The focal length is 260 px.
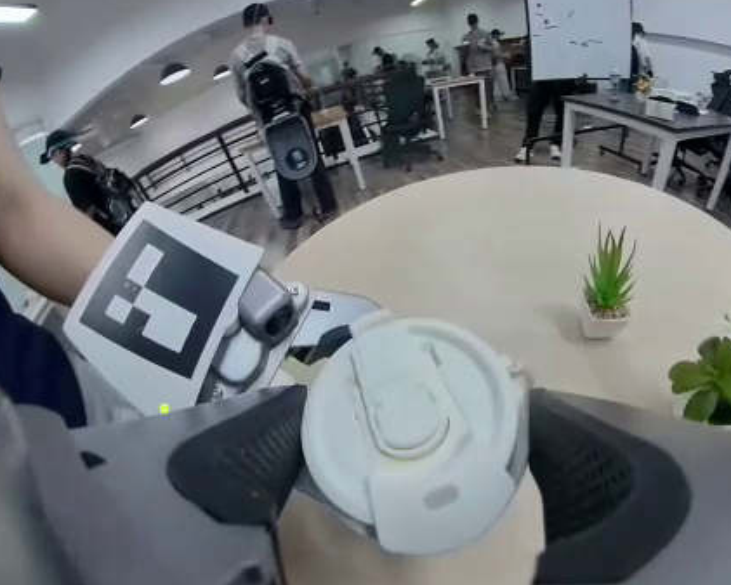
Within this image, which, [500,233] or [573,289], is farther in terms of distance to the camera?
[500,233]

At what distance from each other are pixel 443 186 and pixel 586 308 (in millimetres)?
453

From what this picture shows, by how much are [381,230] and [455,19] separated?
4.620 metres

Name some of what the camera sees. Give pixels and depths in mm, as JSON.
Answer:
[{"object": "white lid", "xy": [412, 427], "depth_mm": 75}]

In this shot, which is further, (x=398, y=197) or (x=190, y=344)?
(x=398, y=197)

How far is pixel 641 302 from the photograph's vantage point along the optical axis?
0.232 m

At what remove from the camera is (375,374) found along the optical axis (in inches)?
3.48

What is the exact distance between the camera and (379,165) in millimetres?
2822

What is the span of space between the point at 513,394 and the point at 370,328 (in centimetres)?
5.4

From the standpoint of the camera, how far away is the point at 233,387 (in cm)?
12.1

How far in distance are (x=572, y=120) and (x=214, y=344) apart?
6.125 feet

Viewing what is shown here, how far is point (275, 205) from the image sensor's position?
254.9 centimetres

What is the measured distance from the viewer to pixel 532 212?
0.421 m

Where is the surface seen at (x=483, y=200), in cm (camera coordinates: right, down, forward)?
(24.7, -19.4, 49.3)

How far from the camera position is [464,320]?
0.323 metres

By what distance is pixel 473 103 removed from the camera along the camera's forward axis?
3.023 m

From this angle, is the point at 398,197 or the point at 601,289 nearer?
the point at 601,289

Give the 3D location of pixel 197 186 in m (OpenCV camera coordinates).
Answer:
(-2.355, -1.369, 3.217)
